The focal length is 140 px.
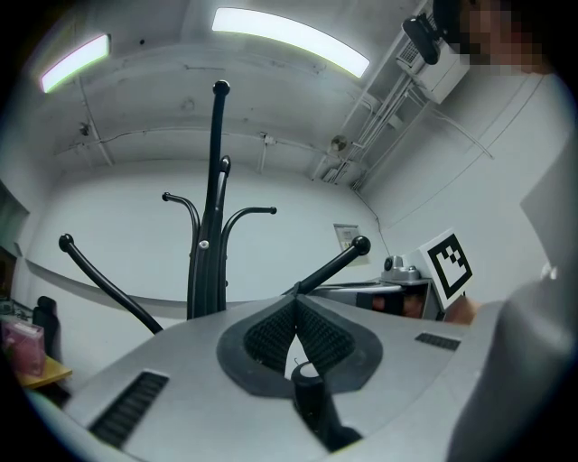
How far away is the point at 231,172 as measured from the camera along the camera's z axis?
149.3 centimetres

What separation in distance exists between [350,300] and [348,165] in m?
2.12

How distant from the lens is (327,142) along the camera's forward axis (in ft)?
5.45

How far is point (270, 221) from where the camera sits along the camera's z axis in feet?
4.41

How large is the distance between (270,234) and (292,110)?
1452 mm

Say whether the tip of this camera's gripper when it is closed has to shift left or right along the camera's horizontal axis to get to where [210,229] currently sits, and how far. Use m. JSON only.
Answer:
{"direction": "left", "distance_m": 0.117}

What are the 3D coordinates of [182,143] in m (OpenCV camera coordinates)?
(-1.293, -1.034, 1.205)

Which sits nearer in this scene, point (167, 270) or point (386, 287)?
point (386, 287)

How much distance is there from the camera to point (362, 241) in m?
0.14

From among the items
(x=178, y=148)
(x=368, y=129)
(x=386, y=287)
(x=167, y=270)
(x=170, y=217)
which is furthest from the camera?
(x=368, y=129)

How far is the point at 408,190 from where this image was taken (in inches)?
59.04

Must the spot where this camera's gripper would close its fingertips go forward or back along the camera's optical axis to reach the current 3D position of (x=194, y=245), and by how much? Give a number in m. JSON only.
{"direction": "forward", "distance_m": 0.059}

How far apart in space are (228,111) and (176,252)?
1578 mm

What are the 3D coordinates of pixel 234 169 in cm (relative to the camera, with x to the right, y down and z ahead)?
(-70.9, -75.1, 153.7)

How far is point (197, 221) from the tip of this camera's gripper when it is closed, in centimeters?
19.3

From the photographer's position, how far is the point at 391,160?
167.0cm

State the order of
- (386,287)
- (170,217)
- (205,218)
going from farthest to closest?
(170,217)
(205,218)
(386,287)

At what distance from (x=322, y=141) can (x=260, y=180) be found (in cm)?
101.3

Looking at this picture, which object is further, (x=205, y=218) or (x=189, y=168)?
(x=189, y=168)

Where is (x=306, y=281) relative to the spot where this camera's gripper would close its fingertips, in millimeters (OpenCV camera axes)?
(8, 2, 28)

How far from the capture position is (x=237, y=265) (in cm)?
104.2

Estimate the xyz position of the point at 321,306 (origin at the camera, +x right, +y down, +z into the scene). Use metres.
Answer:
(0.021, 0.053, 0.086)

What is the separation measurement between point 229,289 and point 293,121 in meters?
1.90

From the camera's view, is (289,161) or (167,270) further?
(289,161)

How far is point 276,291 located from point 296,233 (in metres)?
0.59

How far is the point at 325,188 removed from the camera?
1947 mm

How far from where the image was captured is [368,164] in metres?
1.96
